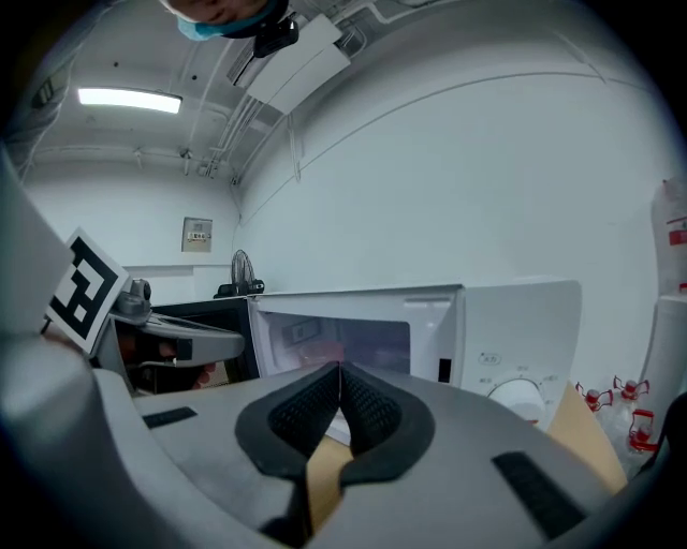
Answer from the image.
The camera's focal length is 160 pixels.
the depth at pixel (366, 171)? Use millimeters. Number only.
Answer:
934
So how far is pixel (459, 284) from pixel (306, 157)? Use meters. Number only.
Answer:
1.727
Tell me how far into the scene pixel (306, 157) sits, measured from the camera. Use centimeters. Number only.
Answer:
131.0
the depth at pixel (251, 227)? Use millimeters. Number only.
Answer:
2050
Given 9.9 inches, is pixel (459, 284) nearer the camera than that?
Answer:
yes
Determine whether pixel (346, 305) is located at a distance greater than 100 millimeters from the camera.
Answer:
yes
